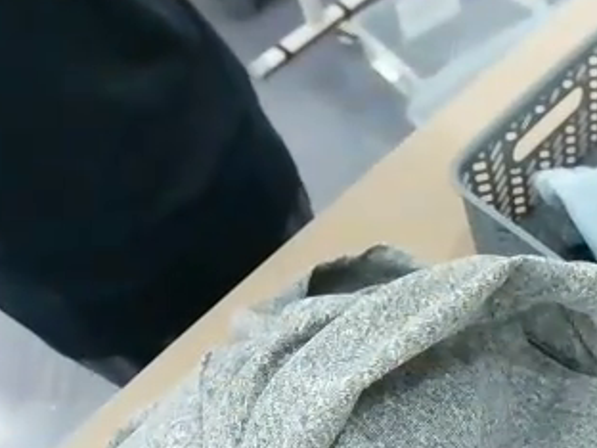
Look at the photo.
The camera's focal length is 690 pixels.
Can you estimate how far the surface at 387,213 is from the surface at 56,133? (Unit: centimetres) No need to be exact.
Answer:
approx. 28cm
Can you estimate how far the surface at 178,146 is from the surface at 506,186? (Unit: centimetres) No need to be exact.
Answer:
approx. 28cm
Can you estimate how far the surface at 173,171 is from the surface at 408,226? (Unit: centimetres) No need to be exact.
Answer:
approx. 21cm
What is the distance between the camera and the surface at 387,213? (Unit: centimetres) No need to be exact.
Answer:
approx. 60cm
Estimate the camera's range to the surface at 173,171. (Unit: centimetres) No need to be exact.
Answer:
approx. 60cm
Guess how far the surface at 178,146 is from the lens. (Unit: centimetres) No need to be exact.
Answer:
approx. 60cm
